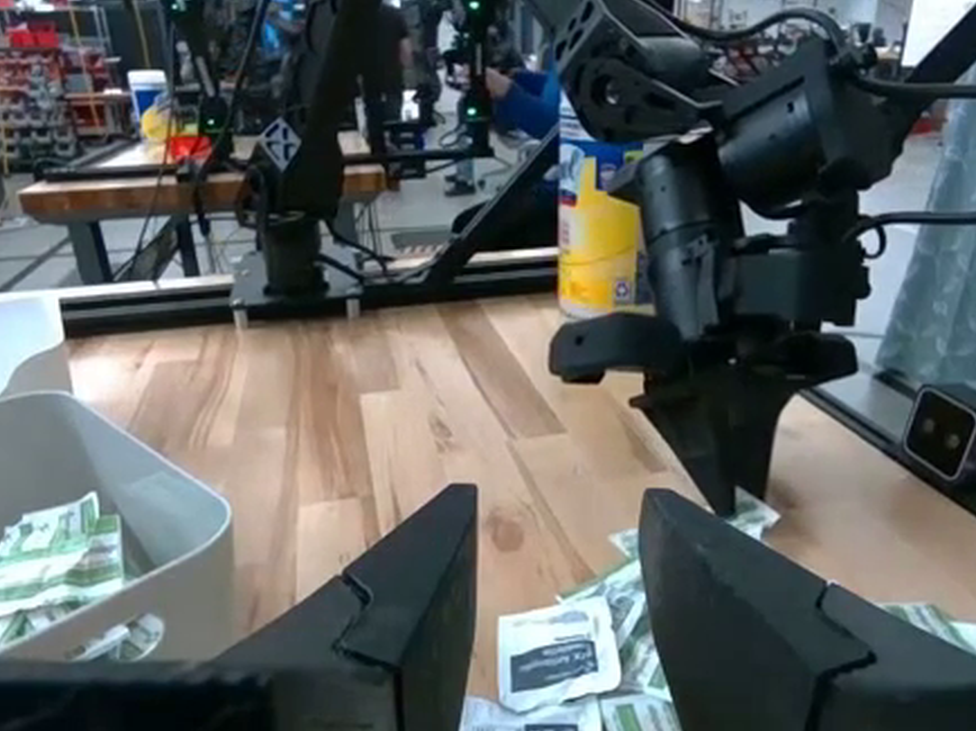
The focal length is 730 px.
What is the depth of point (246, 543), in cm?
37.6
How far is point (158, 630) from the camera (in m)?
0.243
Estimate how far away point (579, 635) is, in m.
0.303
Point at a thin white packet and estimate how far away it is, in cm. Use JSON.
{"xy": [642, 723], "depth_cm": 26.2}
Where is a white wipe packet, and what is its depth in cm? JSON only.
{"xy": [556, 642], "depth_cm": 30.1}
